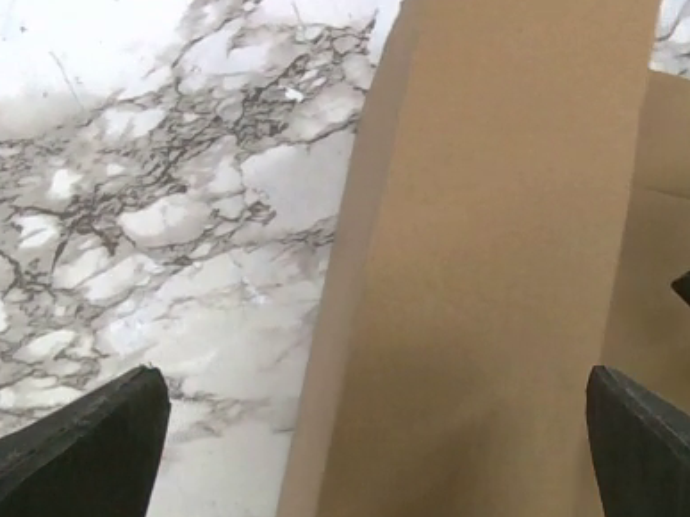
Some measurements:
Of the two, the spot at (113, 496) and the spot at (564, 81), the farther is the spot at (564, 81).
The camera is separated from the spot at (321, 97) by 372 mm.
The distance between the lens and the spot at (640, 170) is 377 mm.
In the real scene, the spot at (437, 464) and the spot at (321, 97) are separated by 234 mm, point to point.
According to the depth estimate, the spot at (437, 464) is 175 mm from the camera.
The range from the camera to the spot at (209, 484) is 351 mm.
